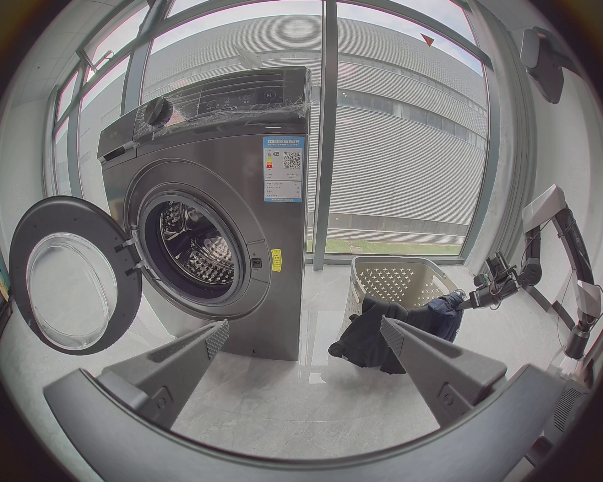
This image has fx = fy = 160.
Question: Can you see a washing machine?
Answer: yes

